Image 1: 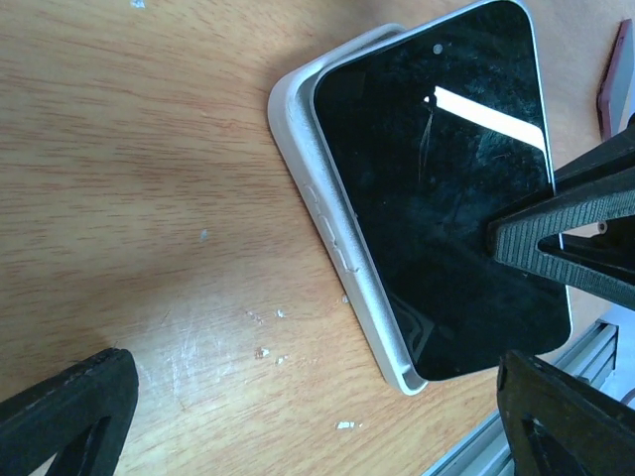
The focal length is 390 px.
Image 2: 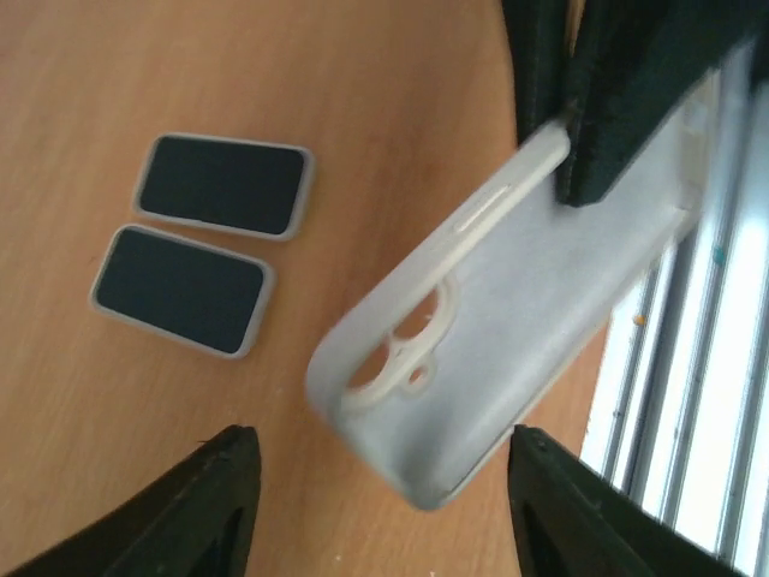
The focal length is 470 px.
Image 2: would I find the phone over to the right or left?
Left.
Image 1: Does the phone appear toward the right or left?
Right.
